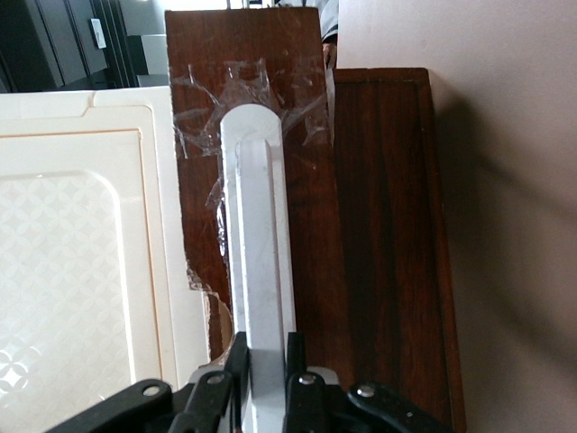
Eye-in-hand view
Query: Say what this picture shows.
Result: A black gripper is at a long white bar that lies over dark brown wood-grain surfaces with clear tape on them, next to a cream panel with a textured surface and a plain pale surface on the right.
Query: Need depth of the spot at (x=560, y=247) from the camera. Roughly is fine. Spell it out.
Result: Twenty centimetres.
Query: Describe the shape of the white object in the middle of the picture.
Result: It is a long, narrow bar with a rounded far end and a raised ridge along its length.
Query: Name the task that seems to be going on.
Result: Gripping a white bar, possibly a handle
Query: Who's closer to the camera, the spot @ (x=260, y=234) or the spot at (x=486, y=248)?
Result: The spot @ (x=260, y=234).
